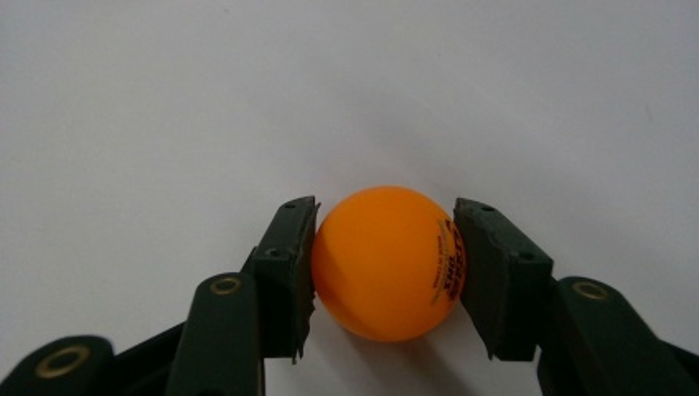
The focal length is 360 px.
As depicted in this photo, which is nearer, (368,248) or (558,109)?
(368,248)

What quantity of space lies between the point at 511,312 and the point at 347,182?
0.075 m

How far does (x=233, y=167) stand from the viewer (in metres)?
0.134

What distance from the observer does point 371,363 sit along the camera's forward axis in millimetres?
105

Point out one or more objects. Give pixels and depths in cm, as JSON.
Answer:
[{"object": "orange ball", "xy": [388, 263], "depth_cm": 6.7}]

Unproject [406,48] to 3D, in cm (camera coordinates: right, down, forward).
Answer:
(2.5, -6.6, 15.8)

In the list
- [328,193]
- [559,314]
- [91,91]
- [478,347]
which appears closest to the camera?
[559,314]

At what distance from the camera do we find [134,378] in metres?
0.059

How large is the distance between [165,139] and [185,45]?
51mm

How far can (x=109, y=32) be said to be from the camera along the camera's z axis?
16.7 cm

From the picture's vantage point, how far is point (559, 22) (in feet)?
0.532

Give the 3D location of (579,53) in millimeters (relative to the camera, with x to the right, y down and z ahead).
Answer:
(100, -62, 154)

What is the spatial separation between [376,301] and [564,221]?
89 millimetres

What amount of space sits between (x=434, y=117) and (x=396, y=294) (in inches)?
3.69

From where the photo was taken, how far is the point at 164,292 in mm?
115

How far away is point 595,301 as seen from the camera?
61mm

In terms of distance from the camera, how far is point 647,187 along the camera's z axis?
0.415 ft

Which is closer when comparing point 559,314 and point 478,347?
point 559,314
